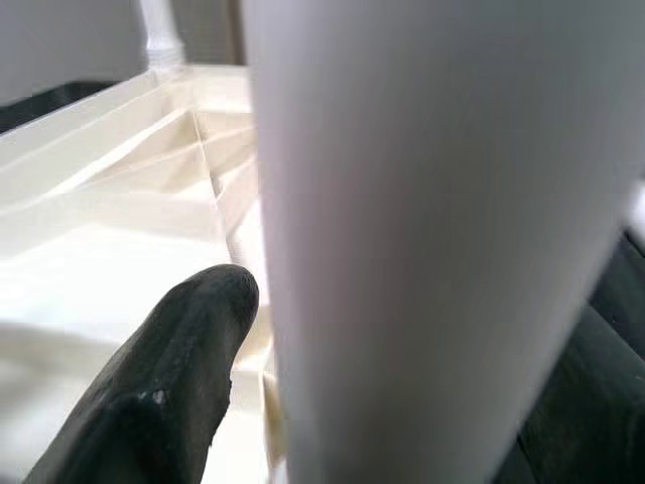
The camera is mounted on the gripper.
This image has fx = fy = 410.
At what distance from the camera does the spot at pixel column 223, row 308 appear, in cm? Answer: 7.1 centimetres
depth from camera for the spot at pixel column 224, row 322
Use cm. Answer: 7.1 centimetres
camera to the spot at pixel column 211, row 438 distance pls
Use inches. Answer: 3.0 inches
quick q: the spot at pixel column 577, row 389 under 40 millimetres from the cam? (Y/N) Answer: N
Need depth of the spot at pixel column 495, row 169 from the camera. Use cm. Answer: 5.0 centimetres
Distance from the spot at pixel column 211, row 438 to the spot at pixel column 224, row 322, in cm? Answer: 2.4 centimetres
